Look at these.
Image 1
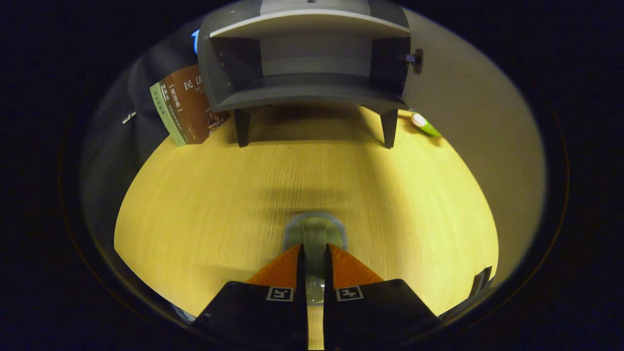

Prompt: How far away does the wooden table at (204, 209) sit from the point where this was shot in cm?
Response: roughly 24.7 centimeters

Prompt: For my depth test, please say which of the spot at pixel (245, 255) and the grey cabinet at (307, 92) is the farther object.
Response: the grey cabinet at (307, 92)

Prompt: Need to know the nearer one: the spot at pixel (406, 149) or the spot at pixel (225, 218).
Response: the spot at pixel (225, 218)

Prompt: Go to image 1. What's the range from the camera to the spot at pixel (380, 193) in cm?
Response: roughly 25.8 centimeters

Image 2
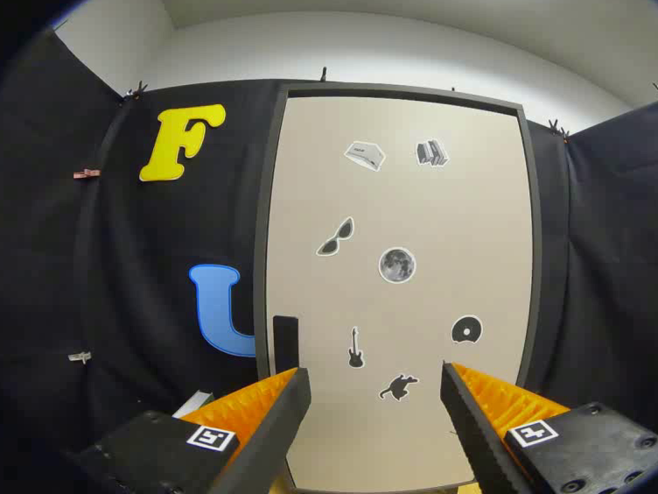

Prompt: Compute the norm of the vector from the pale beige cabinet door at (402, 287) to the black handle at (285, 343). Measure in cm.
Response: roughly 16.3 centimeters

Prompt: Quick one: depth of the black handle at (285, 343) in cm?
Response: roughly 32.8 centimeters

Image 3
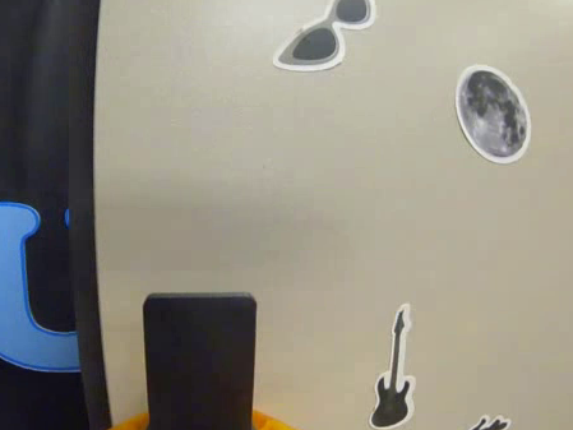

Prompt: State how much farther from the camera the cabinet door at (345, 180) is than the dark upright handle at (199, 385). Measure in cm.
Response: roughly 4.6 centimeters

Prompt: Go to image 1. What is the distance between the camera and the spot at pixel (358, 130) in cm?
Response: roughly 37.1 centimeters

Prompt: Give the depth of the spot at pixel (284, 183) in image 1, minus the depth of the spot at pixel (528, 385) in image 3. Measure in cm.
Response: 10.1 centimeters

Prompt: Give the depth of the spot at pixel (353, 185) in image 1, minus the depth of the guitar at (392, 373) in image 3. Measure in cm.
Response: 11.8 centimeters

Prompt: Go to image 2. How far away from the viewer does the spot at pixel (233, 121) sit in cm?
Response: roughly 95.1 centimeters

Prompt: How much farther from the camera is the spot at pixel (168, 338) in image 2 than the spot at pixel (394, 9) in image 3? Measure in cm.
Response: 66.5 centimeters

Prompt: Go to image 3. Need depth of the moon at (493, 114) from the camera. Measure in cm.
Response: roughly 16.1 centimeters

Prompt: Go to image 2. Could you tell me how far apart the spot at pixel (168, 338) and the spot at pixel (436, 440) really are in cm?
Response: roughly 86.0 centimeters

